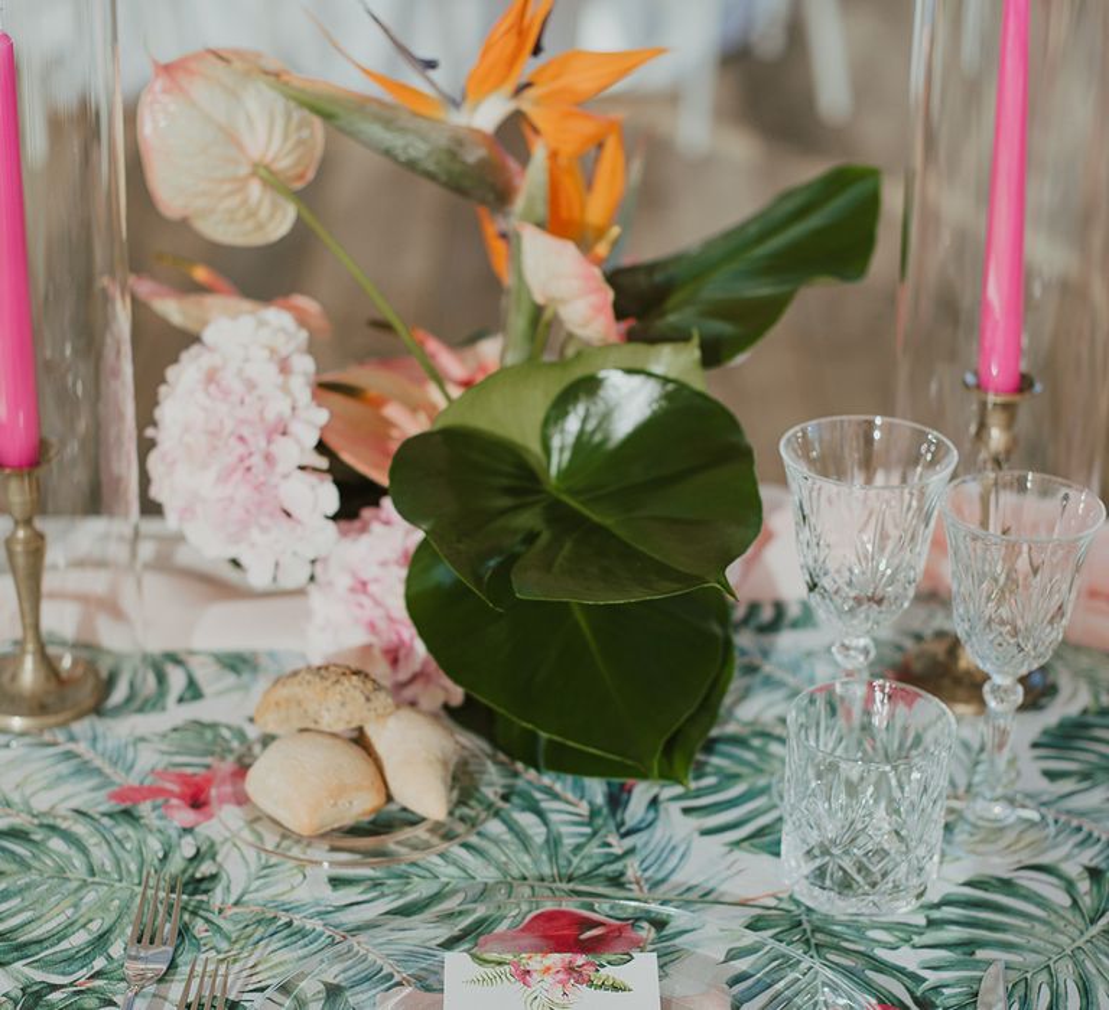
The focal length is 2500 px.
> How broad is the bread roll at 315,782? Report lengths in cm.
6.8 centimeters
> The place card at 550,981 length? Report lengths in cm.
Best guess, 9.7 centimeters.
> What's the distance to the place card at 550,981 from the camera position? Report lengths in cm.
Estimated at 113.5 centimeters.
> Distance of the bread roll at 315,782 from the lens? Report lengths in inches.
48.6 inches, roughly.
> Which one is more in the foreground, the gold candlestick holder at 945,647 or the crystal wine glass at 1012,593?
The crystal wine glass, I think.
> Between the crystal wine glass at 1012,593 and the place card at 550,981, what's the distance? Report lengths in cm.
It's about 28.9 centimeters.
